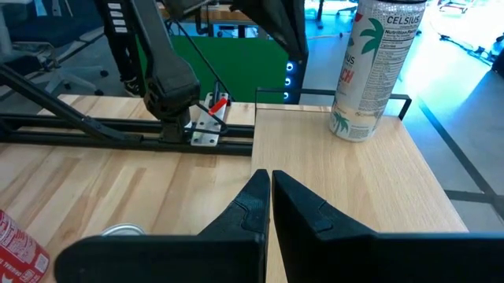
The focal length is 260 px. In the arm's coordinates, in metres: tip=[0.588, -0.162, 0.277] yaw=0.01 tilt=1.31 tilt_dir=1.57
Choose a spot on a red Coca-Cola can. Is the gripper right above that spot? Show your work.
Red Coca-Cola can: at (24, 255)
Where the gripper would land: below the picture
Offset right in the picture: about -0.264 m
Offset up in the picture: about 0.081 m
Picture right, in the arm's axes = (cos(yaw), sin(yaw)) = (cos(0.01), sin(0.01)) = (1.000, 0.010)
Picture up, in the arm's axes = (-sin(yaw), cos(yaw)) = (-0.010, 1.000)
Move = offset right * picture right + offset up * picture up = -0.264 * (1.000, 0.010) + 0.081 * (-0.010, 1.000) = (-0.265, 0.078) m
Goal = tip + move = (0.588, -0.162) + (-0.265, 0.078) = (0.323, -0.084) m
Length of the move = sqrt((-0.265)^2 + 0.078^2) = 0.276 m
Lined up (within 0.02 m)? 0.276 >= 0.02, so no
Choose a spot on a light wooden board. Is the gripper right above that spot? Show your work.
Light wooden board: at (372, 176)
Where the gripper would land: below the picture
Offset right in the picture: about 0.121 m
Offset up in the picture: about 0.119 m
Picture right, in the arm's axes = (cos(yaw), sin(yaw)) = (cos(0.01), sin(0.01)) = (1.000, 0.010)
Picture up, in the arm's axes = (-sin(yaw), cos(yaw)) = (-0.010, 1.000)
Move = offset right * picture right + offset up * picture up = 0.121 * (1.000, 0.010) + 0.119 * (-0.010, 1.000) = (0.120, 0.120) m
Goal = tip + move = (0.588, -0.162) + (0.120, 0.120) = (0.708, -0.042) m
Length of the move = sqrt(0.120^2 + 0.120^2) = 0.170 m
Lined up (within 0.02 m)? 0.170 >= 0.02, so no
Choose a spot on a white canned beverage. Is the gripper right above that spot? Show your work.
White canned beverage: at (387, 19)
Where the gripper would land: below the picture
Offset right in the picture: about 0.105 m
Offset up in the picture: about 0.159 m
Picture right, in the arm's axes = (cos(yaw), sin(yaw)) = (cos(0.01), sin(0.01)) = (1.000, 0.010)
Picture up, in the arm's axes = (-sin(yaw), cos(yaw)) = (-0.010, 1.000)
Move = offset right * picture right + offset up * picture up = 0.105 * (1.000, 0.010) + 0.159 * (-0.010, 1.000) = (0.103, 0.160) m
Goal = tip + move = (0.588, -0.162) + (0.103, 0.160) = (0.691, -0.002) m
Length of the move = sqrt(0.103^2 + 0.160^2) = 0.190 m
Lined up (within 0.02 m)? 0.190 >= 0.02, so no
